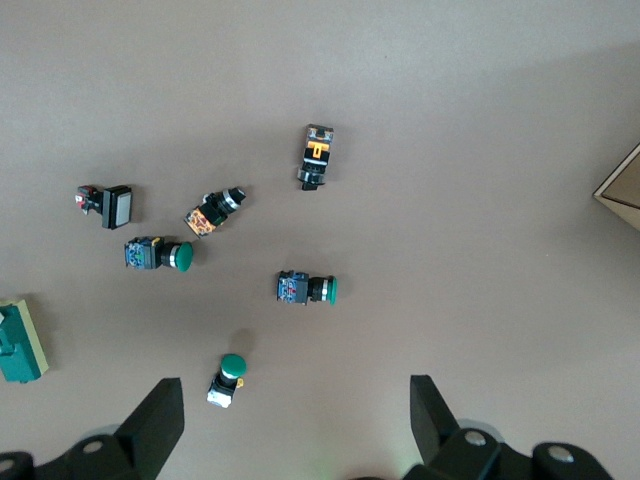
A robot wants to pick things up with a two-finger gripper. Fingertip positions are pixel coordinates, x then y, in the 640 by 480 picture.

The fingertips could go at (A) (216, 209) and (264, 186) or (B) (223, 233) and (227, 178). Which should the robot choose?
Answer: B

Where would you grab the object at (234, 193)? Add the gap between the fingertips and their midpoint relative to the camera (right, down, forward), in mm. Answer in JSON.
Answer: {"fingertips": [[200, 188], [233, 223]], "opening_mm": 59, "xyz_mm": [-133, -45, 490]}

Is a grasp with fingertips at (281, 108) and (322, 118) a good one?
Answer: No

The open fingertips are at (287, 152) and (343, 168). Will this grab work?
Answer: Yes

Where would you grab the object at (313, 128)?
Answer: [[295, 153], [336, 163]]

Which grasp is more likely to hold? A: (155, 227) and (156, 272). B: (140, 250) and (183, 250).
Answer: A

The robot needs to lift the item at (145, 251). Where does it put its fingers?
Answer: [[159, 229], [164, 269]]

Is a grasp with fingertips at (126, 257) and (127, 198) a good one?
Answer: No

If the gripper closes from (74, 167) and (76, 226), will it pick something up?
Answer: No

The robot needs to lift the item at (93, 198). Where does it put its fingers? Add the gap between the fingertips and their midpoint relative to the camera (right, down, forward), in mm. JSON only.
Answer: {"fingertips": [[111, 173], [112, 232]], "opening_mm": 78, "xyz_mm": [-267, -47, 488]}

